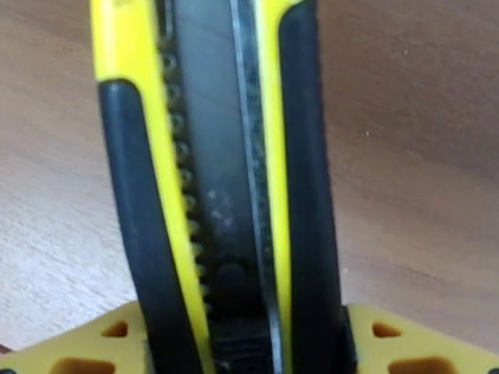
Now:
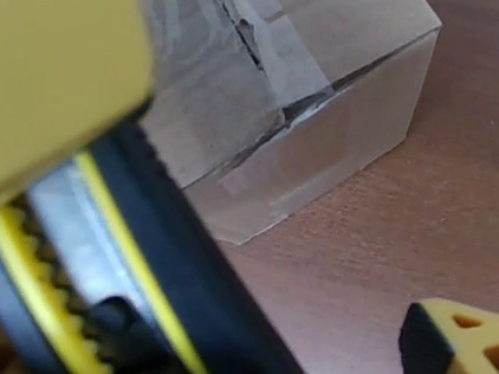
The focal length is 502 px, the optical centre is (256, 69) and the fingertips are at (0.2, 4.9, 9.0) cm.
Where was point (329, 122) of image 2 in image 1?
out of view
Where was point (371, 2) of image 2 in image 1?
out of view
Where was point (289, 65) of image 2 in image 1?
out of view
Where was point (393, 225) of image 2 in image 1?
[350, 50]
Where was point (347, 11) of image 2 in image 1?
out of view
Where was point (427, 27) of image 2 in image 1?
out of view
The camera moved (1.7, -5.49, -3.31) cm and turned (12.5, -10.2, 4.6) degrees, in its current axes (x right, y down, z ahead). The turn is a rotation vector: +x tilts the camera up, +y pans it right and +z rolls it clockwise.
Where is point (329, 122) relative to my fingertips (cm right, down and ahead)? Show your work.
In image 1: out of view, so can't triangulate
Estimated depth ≈ 18.5 cm
Right of the camera = (x - centre x) * depth / focal length = (329 - 256) * 18.5 / 502 = 2.7 cm
Down from the camera = (y - centre y) * depth / focal length = (122 - 69) * 18.5 / 502 = 2.0 cm
From the fingertips = (right, down, depth) - fingertips = (2.7, 2.0, 18.5) - (0.2, 4.9, 9.0) = (2.5, -2.9, 9.5) cm
If I closed now, would that point be between the fingertips? no
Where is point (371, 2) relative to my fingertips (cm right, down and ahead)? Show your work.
In image 1: out of view, so can't triangulate
Estimated depth ≈ 17.3 cm
Right of the camera ≈ 4.1 cm
Down from the camera ≈ -2.4 cm
From the fingertips = (right, down, depth) - fingertips = (4.1, -2.4, 17.3) - (0.2, 4.9, 9.0) = (3.9, -7.3, 8.3) cm
If I closed now, would that point be between the fingertips? no
